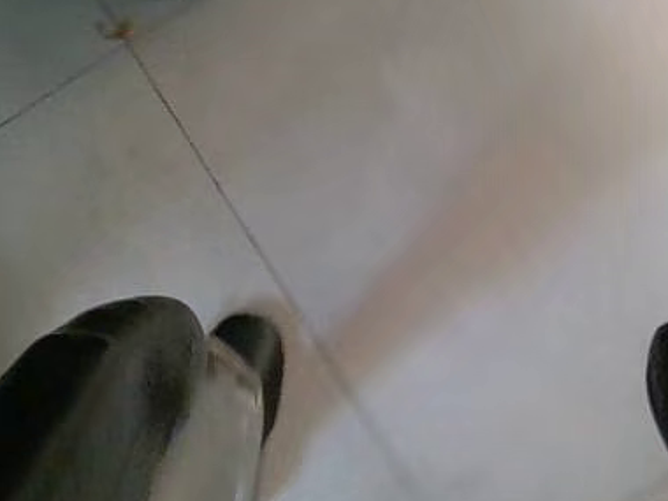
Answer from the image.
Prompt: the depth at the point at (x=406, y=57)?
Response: Around 62.1 cm

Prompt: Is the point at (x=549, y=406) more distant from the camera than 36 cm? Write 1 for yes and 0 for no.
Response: 1

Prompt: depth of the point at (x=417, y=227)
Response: Around 62.6 cm

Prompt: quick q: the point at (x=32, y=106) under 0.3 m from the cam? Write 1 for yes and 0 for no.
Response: 0

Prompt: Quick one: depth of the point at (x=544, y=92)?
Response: Around 62.0 cm

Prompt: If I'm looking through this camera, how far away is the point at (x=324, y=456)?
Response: Around 63.2 cm

